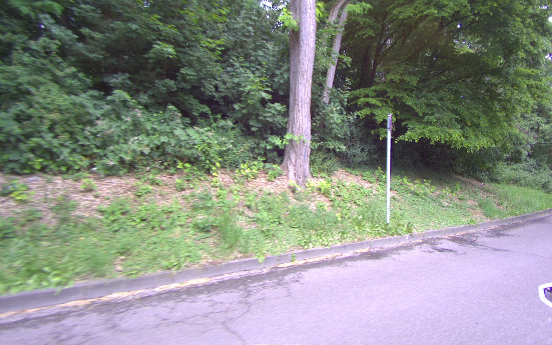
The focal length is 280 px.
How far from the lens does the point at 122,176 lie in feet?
20.0

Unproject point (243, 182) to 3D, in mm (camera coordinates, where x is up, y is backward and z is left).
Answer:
(-185, -7006, 870)

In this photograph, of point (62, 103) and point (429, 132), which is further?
point (429, 132)

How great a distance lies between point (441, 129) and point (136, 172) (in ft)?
32.6

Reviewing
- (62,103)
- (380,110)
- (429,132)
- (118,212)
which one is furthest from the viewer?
(380,110)

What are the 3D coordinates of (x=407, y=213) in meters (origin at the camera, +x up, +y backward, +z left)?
(-1.05, -8.01, -3.66)

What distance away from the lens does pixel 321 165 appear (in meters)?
9.00

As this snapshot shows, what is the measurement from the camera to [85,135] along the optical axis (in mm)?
5769

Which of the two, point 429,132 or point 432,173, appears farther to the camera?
point 432,173

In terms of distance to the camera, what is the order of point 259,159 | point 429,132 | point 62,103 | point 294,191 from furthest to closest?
point 429,132
point 259,159
point 294,191
point 62,103

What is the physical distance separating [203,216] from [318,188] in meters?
3.42

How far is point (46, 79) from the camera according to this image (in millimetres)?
5769

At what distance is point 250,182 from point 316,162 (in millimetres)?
2173

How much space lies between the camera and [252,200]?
248 inches

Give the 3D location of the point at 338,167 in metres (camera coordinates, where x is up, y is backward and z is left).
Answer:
(0.25, -10.81, -2.30)

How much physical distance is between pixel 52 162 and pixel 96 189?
1.14 m

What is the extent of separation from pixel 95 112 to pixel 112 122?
1.20ft

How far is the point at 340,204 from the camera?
6921 mm

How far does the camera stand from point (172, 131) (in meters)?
6.21

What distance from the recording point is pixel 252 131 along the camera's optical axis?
7.92m

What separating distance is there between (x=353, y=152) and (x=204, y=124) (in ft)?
21.1

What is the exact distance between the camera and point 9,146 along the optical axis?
5.34 m
